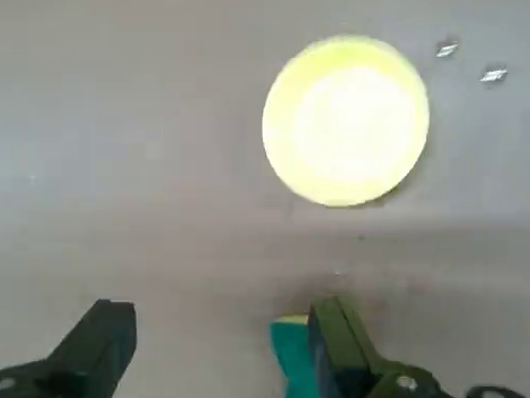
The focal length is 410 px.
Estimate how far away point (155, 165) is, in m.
0.413
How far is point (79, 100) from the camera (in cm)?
44.9
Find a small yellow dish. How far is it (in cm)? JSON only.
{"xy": [344, 121], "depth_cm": 33.2}
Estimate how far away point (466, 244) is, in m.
0.307
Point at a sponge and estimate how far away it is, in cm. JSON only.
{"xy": [291, 377], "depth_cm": 33.0}
